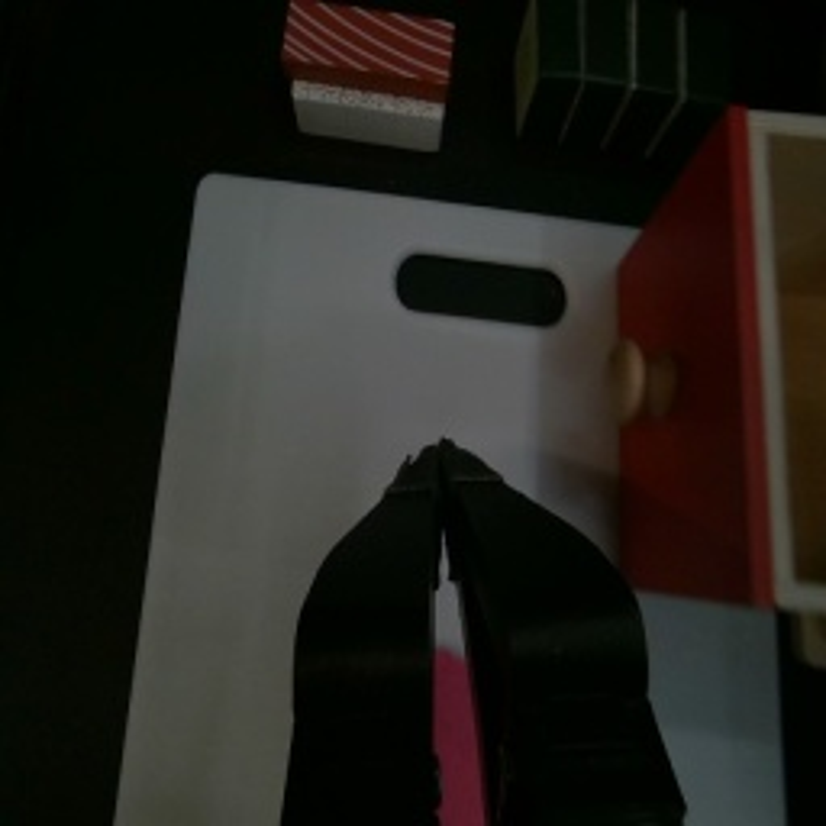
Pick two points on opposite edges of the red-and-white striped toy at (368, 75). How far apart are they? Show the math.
Real span ~ 6.7 cm
Edge pixels: (286, 64), (445, 87)
Span in the image = sqrt((445 - 286)**2 + (87 - 64)**2) = 161 px
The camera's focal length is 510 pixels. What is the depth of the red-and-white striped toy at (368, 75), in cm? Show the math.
Depth = focal length * real span / span in the image = 510 * 6.7 / 161 = 21.2 cm
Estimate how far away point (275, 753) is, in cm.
18.7
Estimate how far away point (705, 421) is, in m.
0.150
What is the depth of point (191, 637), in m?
0.193
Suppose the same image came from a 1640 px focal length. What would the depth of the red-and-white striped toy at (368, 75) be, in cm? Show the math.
Depth = focal length * real span / span in the image = 1640 * 6.7 / 161 = 68.2 cm
